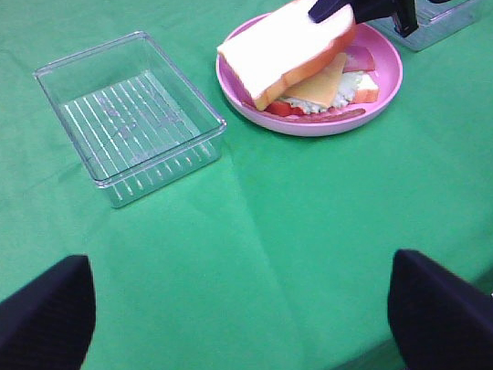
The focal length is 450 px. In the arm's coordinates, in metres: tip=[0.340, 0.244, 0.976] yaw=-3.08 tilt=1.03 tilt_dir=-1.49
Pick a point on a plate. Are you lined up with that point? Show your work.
Plate: pixel (379, 89)
Going straight down, the gripper lands: below the picture
Gap right in the picture ≈ 0.153 m
Gap up in the picture ≈ 0.328 m
Picture right, in the arm's axes = (cos(yaw), sin(yaw)) = (cos(-3.08), sin(-3.08)) = (-0.998, -0.062)
Picture up, in the arm's axes = (-sin(yaw), cos(yaw)) = (0.062, -0.998)
Move = gap right × picture right + gap up × picture up = 0.153 × (-0.998, -0.062) + 0.328 × (0.062, -0.998) = (-0.132, -0.337) m
Target = tip + move = (0.340, 0.244) + (-0.132, -0.337) = (0.208, -0.093) m
Length of the move = √((-0.132)² + (-0.337)²) = 0.362 m
Lined up (within 0.02 m)? 0.362 ≥ 0.02, so no
